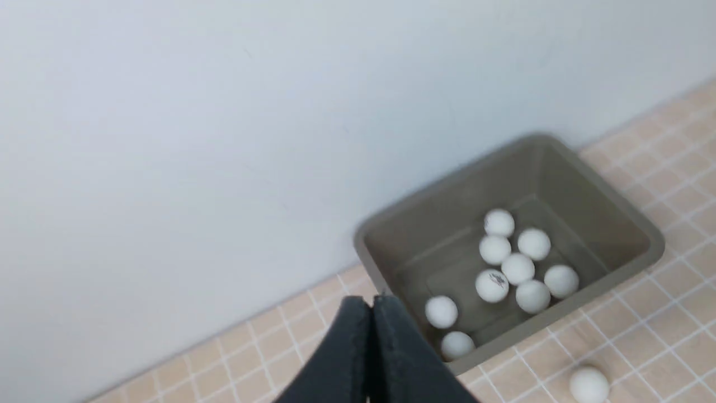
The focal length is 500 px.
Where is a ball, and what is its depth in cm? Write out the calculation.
Pixel: (560, 276)
Edge pixels: (548, 288), (575, 272)
Apparent size = sqrt((575 - 548)^2 + (288 - 272)^2) = 31 px
Physical size ≈ 3.7 cm
Distance from the camera = focal length * physical size / apparent size = 500 * 3.7 / 31 = 59.7 cm
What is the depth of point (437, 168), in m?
0.667
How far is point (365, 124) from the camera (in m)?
0.555
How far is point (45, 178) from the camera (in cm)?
44.9
